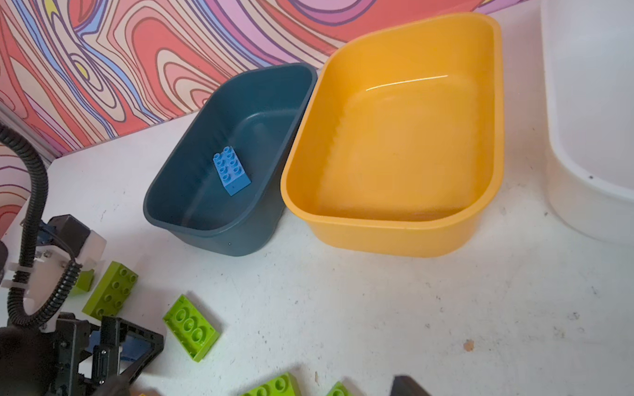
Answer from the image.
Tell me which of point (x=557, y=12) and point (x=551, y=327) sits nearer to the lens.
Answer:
point (x=551, y=327)
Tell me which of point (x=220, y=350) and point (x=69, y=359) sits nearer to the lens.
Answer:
point (x=69, y=359)
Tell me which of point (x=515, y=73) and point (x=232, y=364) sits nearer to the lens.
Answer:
point (x=232, y=364)
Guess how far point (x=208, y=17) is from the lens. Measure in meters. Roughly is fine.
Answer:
about 0.49 metres
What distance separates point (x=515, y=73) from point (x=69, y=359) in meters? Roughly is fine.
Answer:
about 0.48 metres
